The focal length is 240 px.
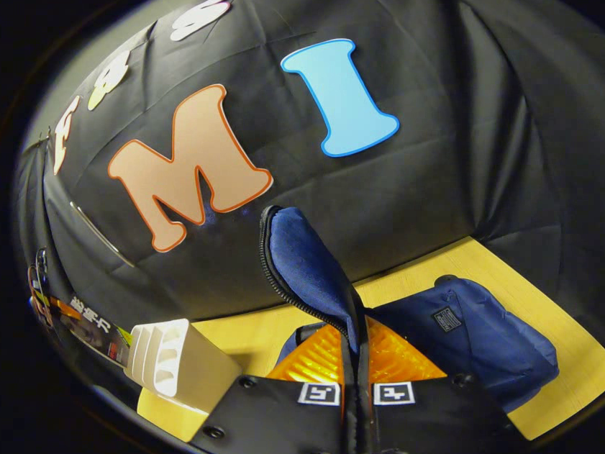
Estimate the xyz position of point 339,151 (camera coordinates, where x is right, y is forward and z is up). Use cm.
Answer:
(6.6, 41.2, 16.3)

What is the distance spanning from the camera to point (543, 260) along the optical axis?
1.230 ft

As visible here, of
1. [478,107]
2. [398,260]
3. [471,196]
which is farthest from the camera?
[398,260]

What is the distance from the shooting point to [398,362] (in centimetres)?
8.4

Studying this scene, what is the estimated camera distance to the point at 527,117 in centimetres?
27.7

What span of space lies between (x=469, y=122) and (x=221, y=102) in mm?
521

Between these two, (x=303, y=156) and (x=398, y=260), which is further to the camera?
(x=398, y=260)

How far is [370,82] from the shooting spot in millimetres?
347

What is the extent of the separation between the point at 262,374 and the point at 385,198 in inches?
20.80

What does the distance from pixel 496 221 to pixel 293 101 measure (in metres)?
0.59

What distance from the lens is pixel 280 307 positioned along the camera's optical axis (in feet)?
2.18

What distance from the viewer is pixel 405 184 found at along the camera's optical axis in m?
0.43

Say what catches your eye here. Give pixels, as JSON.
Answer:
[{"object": "schoolbag", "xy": [473, 346]}]

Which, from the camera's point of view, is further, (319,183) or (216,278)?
(216,278)

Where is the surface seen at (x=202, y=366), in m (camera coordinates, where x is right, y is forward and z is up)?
(-0.221, 0.348, -0.305)

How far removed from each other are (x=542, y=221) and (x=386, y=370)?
0.71m

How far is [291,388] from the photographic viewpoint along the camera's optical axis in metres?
0.07

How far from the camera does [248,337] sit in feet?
1.91
